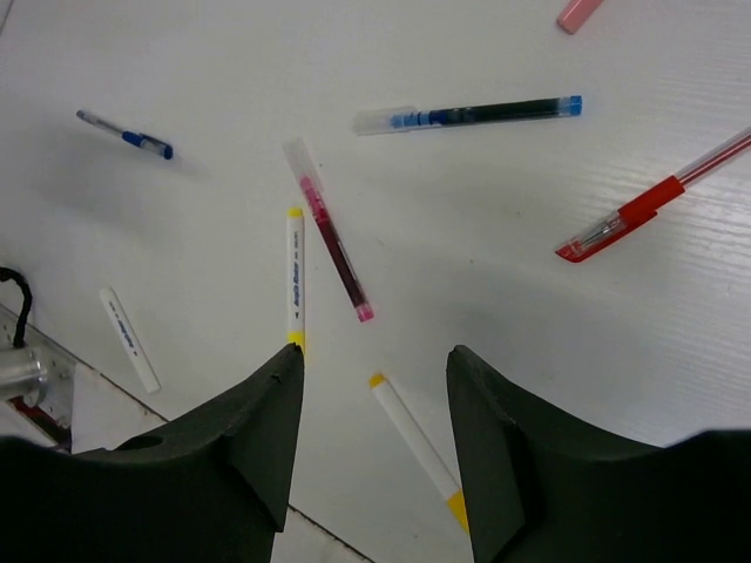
Which is horizontally closer to the right edge of the image, the red pen @ <298, 157> or the blue pen @ <136, 140>? the red pen
To push the red pen @ <298, 157> toward the blue pen @ <136, 140>, which side of the red pen @ <298, 157> does my hand go on, left or right, from the camera's view? right
